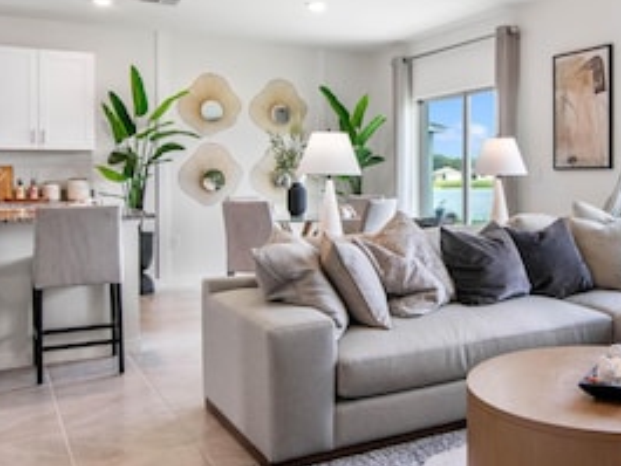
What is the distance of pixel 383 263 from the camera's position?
336cm

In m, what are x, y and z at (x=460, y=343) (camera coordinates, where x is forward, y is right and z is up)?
(3.04, 0.66, -0.48)

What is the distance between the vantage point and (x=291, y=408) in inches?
110

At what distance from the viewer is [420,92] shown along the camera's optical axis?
756cm

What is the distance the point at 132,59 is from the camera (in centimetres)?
744

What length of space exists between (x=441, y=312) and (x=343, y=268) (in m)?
0.57

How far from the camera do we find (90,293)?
15.4 feet

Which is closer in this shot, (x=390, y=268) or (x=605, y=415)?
(x=605, y=415)

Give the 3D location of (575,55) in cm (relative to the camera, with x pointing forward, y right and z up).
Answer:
(507, 203, 137)

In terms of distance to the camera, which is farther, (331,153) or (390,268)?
(331,153)

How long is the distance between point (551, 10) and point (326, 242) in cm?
338

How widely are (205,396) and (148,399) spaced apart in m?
0.35

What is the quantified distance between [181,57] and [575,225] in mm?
4980

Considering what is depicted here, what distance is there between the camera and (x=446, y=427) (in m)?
3.07

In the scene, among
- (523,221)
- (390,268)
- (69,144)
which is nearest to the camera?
(390,268)

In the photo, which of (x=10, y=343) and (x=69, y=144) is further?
(x=69, y=144)

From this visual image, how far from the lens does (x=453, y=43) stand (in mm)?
6767

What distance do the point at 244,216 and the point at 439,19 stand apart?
8.48 ft

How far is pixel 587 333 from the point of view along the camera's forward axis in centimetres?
329

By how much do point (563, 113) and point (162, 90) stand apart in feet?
13.7

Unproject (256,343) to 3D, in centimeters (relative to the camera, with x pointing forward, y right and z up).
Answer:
(289, -18, -42)

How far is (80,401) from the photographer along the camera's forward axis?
3960mm

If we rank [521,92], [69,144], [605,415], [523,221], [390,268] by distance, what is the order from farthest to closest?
[69,144], [521,92], [523,221], [390,268], [605,415]
